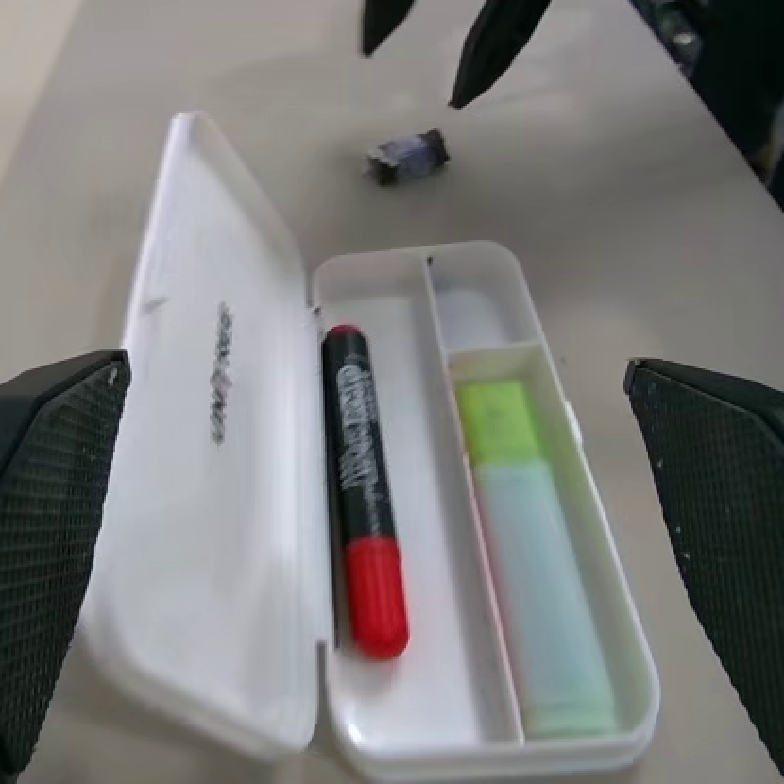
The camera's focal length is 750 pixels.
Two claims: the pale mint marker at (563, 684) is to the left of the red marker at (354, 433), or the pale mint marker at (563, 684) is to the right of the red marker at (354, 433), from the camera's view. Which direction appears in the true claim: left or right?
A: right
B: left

A

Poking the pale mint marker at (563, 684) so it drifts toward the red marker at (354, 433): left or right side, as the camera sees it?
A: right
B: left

A

